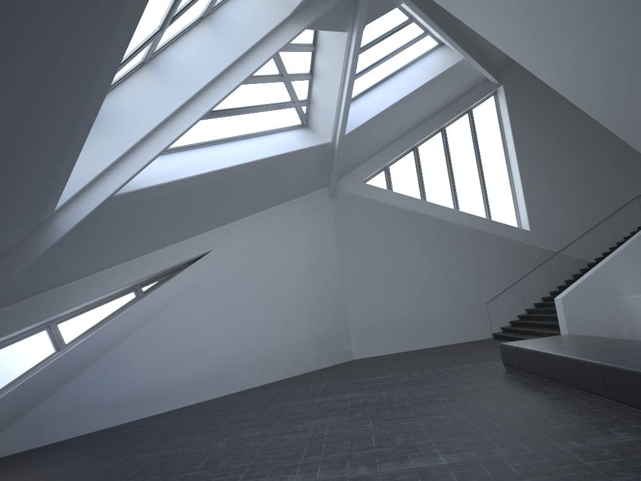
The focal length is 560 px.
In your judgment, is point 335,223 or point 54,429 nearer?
point 54,429

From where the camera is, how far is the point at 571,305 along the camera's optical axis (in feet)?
43.9

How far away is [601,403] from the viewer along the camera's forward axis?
280 inches

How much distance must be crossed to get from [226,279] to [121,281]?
298 centimetres

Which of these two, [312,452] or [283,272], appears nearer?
[312,452]

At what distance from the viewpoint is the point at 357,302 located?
19.0m

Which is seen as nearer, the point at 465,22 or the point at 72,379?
the point at 72,379

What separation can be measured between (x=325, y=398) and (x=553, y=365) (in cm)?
436

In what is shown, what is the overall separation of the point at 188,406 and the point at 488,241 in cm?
1277

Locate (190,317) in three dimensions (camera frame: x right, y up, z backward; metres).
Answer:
(-3.08, -1.83, -13.15)

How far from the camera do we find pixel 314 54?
1584 centimetres

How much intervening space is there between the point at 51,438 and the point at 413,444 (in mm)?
6963

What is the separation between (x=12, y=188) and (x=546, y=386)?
26.5 feet

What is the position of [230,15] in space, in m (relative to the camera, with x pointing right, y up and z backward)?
(-1.83, 4.59, -11.31)

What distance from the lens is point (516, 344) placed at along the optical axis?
35.2 ft

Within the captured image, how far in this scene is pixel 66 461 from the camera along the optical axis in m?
8.15

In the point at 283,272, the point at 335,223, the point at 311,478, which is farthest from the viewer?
the point at 335,223

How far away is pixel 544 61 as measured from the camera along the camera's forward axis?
13.4 m

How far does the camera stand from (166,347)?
1240 cm

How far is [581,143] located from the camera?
874 inches

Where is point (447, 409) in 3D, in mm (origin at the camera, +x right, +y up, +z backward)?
(1887, -2498, -8221)

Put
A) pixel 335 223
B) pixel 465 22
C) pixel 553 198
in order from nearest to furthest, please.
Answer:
pixel 465 22 → pixel 335 223 → pixel 553 198

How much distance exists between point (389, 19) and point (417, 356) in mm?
10383
